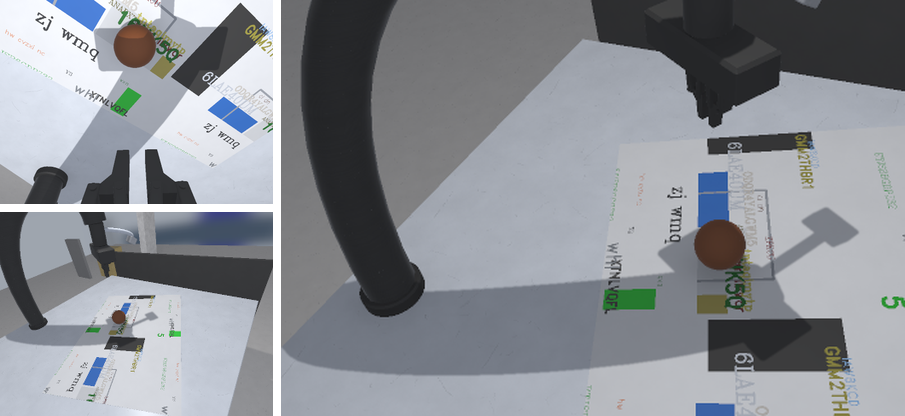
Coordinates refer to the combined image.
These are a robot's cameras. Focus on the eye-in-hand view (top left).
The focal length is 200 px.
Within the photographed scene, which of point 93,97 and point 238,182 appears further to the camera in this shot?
point 238,182

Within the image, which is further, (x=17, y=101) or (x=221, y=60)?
(x=17, y=101)

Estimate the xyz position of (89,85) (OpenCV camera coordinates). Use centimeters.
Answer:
(-9.4, -3.2, 39.7)

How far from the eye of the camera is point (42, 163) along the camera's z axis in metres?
0.543

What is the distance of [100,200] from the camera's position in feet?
0.380

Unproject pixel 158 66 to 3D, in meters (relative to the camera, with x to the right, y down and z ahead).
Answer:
(0.041, -0.066, 0.370)

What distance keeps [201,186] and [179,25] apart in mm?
476

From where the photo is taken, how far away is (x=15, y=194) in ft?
7.115

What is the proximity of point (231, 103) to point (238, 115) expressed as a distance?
0.039m

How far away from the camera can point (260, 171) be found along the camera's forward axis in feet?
1.790

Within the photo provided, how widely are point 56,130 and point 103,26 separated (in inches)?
10.70

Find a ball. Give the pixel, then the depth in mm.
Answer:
(134, 45), 283 mm

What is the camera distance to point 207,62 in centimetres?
36.4

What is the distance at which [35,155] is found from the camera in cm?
52.3

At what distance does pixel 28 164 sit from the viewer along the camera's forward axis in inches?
21.53

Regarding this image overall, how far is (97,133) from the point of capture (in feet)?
1.553

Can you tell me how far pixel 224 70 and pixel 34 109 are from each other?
39.7cm

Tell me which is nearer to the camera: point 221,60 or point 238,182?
point 221,60
